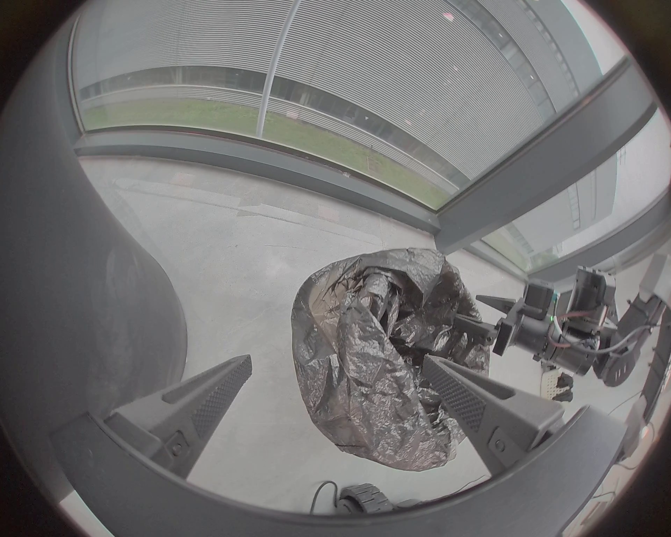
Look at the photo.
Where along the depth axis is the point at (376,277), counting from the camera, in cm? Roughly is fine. 15 centimeters
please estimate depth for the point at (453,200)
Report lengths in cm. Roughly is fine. 57 centimeters
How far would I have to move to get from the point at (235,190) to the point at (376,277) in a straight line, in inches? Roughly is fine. 16 inches
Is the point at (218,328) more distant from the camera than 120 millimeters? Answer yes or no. yes
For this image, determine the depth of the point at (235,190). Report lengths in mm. 385 millimeters
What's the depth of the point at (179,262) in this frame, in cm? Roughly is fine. 29 centimeters
